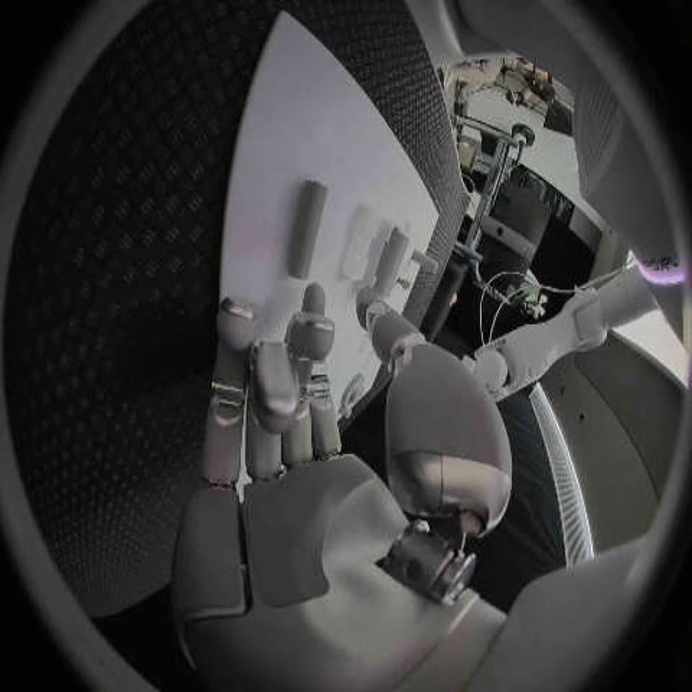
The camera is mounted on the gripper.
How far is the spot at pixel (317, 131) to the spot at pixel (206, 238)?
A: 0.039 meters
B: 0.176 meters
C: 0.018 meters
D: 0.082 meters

D

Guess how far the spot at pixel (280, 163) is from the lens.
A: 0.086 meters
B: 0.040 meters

A

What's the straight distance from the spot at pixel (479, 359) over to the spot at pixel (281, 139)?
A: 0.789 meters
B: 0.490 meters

B

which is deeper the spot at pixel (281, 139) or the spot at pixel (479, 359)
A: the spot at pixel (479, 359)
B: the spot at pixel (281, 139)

A

